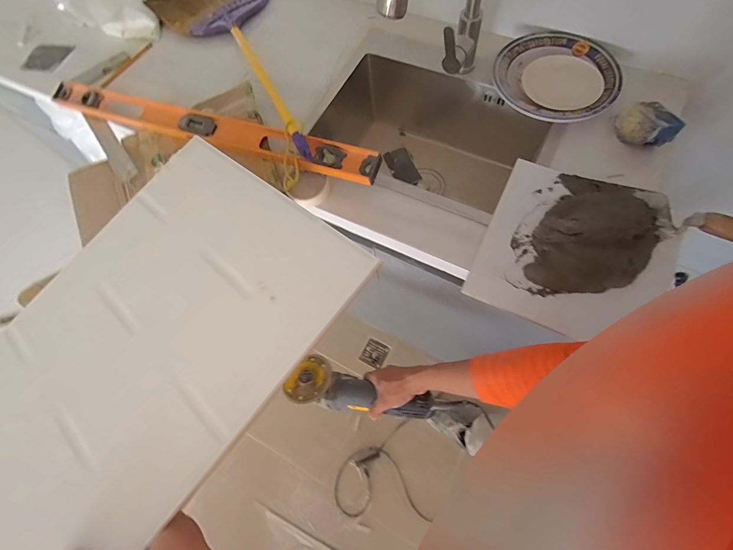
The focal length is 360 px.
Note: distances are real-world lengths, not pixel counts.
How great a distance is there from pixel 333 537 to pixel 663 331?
1272 mm

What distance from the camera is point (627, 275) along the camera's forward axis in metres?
0.57

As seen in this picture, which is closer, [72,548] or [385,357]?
[72,548]

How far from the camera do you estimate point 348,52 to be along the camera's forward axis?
888mm

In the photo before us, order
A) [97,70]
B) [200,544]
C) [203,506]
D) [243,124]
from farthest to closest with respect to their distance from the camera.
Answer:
[203,506]
[97,70]
[243,124]
[200,544]

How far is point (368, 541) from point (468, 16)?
62.69 inches

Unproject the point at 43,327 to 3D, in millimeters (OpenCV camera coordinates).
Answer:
(-346, 57, 386)

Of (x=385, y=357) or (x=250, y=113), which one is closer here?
(x=250, y=113)

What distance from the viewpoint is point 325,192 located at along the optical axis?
0.70m

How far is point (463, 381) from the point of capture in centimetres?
58.2

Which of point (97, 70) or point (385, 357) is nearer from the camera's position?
point (97, 70)

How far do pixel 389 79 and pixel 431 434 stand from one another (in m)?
1.23

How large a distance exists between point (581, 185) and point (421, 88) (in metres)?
0.46

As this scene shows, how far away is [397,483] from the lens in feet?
4.43

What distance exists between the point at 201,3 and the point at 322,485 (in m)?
1.64

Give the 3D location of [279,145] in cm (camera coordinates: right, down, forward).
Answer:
(-17.5, -26.0, 72.0)

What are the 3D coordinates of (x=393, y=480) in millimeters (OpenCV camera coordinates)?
(103, 773, 1354)

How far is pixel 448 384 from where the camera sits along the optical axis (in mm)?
594

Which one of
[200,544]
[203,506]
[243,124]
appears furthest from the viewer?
[203,506]

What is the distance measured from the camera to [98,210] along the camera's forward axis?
78.5 cm

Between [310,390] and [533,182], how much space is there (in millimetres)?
580

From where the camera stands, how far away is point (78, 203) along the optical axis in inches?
31.62

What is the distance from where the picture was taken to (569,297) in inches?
23.18
